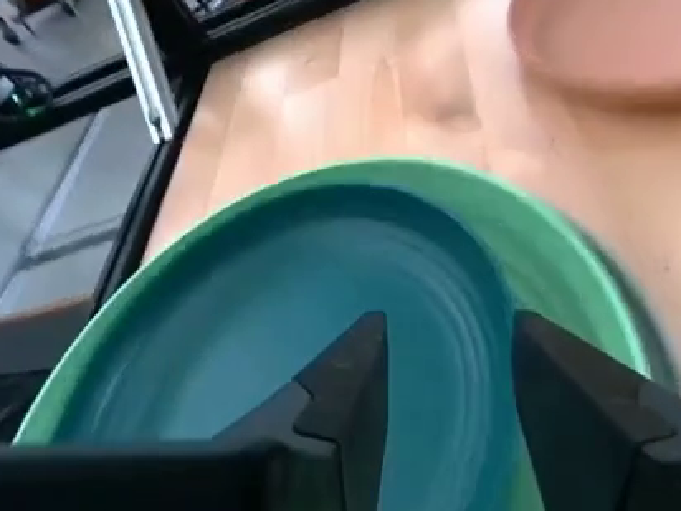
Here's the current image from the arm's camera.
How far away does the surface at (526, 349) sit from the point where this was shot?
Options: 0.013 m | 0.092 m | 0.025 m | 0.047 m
0.092 m
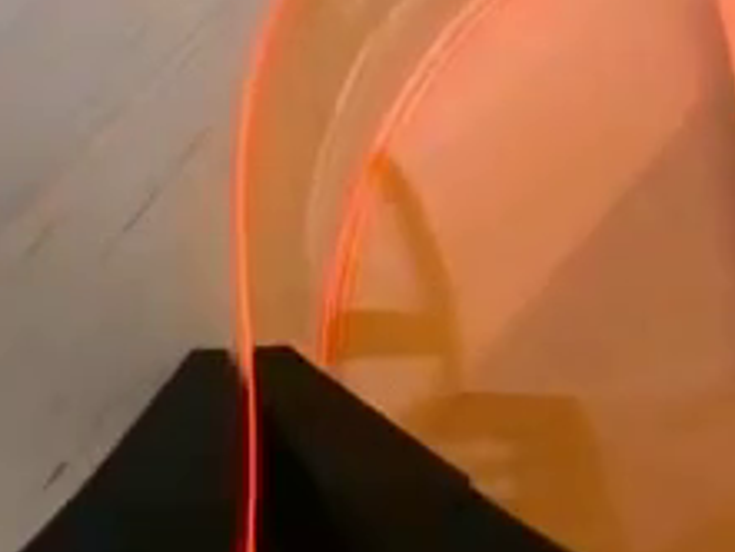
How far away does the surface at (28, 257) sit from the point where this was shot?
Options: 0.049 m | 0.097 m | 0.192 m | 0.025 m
0.097 m
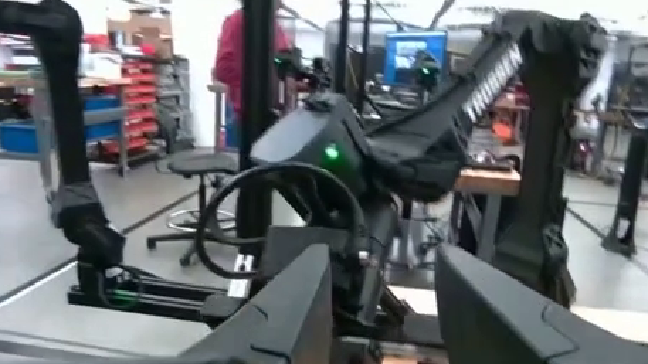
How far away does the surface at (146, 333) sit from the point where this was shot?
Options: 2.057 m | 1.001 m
2.057 m
